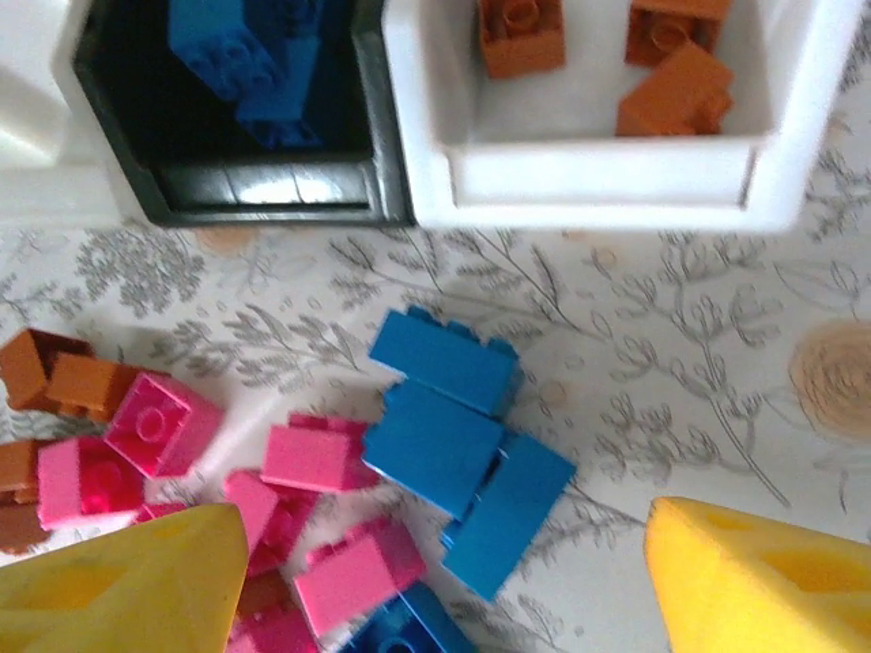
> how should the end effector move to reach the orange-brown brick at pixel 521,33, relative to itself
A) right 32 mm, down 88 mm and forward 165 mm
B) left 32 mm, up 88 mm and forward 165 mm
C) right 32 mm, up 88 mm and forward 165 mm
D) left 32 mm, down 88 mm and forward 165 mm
C
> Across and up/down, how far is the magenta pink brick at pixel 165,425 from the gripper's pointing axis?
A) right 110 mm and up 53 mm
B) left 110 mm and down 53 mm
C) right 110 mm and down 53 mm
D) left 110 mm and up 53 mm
B
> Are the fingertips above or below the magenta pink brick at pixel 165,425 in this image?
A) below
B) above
A
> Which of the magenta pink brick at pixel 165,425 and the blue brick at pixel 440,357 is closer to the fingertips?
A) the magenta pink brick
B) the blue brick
B
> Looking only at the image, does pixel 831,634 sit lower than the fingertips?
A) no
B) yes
B
